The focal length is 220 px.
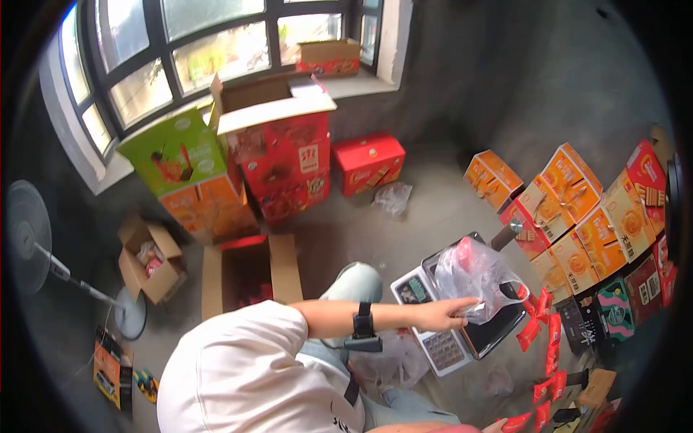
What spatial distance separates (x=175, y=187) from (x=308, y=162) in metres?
0.659

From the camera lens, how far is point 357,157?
1.270 metres

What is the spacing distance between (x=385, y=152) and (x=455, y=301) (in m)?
1.119

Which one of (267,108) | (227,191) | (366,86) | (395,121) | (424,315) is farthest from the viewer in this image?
(395,121)

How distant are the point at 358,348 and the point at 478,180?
1.504 meters

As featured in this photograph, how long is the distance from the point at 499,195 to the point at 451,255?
110.3cm

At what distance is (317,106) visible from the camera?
0.709 metres

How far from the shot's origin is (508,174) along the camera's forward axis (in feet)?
4.261

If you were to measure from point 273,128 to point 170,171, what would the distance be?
1.570 feet

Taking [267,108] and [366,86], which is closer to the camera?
[267,108]

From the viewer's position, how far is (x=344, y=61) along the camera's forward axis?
129.4 centimetres

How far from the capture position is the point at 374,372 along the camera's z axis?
2.585 ft

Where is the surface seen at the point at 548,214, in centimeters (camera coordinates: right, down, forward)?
(128.1, 1.8, 95.8)

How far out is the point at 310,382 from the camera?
9.09 inches

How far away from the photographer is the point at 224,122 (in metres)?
0.647

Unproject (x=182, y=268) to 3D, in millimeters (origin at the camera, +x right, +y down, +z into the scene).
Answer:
(-887, 311, 940)

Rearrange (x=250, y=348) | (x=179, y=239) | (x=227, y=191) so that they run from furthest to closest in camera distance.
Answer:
(x=179, y=239)
(x=227, y=191)
(x=250, y=348)

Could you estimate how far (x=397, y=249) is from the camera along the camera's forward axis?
113.0 cm

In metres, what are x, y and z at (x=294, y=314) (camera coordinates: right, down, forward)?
(-0.089, 0.183, 0.355)

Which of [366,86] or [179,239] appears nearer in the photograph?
[179,239]

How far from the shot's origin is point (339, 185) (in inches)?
56.24

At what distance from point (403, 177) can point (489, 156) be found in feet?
2.311

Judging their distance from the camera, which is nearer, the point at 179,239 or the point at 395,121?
the point at 179,239
